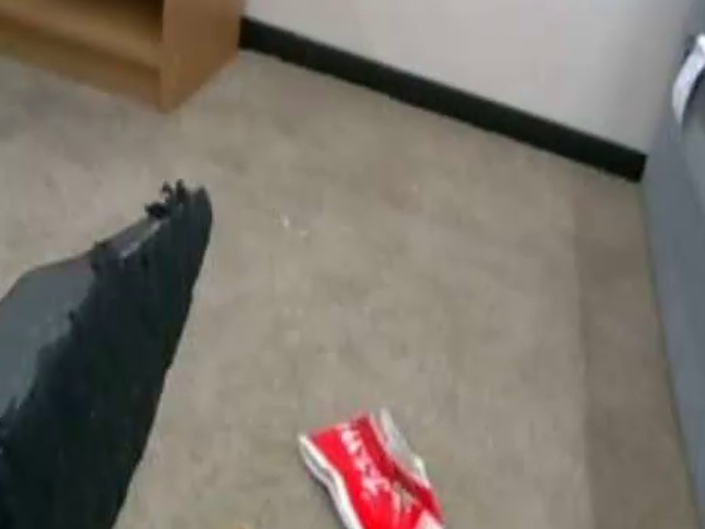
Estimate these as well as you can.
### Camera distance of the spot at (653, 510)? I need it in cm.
Roughly 75.7 cm.

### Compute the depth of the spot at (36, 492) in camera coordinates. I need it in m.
It's about 0.080 m away.

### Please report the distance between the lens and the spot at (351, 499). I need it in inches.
The depth is 26.9 in.

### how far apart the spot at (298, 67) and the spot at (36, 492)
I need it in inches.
56.0 in

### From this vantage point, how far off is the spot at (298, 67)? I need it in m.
I'd estimate 1.466 m.

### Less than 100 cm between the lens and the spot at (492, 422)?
yep

